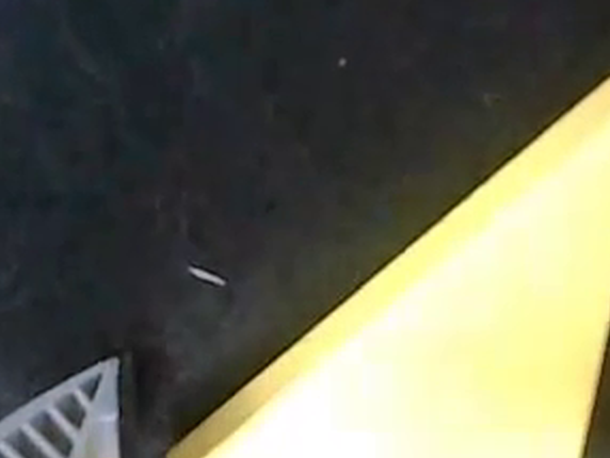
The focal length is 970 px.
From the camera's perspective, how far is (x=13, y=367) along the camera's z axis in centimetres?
11.0

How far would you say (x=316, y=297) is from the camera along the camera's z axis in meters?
0.11

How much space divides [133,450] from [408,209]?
0.04 meters

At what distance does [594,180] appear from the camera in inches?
4.15

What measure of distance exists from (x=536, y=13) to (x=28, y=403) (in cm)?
7.0

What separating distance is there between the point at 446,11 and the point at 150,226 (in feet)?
0.12

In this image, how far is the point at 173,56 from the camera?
9.8 cm

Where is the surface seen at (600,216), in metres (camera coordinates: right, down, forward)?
(0.031, -0.001, 0.108)

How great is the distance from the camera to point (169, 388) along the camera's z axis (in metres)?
0.11

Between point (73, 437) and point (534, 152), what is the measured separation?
5.7 centimetres

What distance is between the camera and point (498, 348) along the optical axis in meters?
0.11

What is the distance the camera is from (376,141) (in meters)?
0.10

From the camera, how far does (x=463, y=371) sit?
0.11m

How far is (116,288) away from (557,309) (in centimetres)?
4.8

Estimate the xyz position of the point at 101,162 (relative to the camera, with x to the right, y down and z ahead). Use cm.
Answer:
(-2.2, -0.7, 10.1)

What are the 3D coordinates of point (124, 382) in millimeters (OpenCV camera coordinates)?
(-21, 18, 112)

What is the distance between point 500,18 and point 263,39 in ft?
0.08

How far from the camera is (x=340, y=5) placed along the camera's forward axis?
0.10 m
